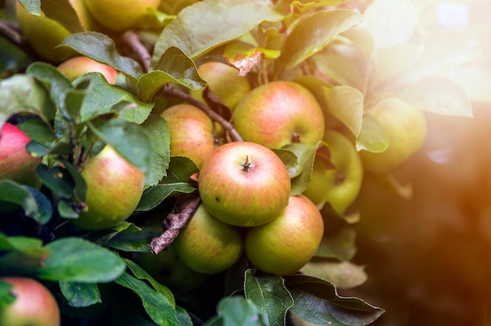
Compute the norm of the vector from the small unripe apple at pixel (279,115) to the ripe apple at pixel (244,184). Report lengths in mm.
106 mm
camera to the small unripe apple at pixel (279,115) distance pls
Report lengths in mm.
663 mm
What depth does the camera see the green leaf at pixel (80,262) at (mm)?
475 mm
Say the depth of pixel (421,65). Report lengths in mm.
737 mm
Give the depth of the ripe apple at pixel (244,184) relative to the camera. Report lengths in mm.
579 mm
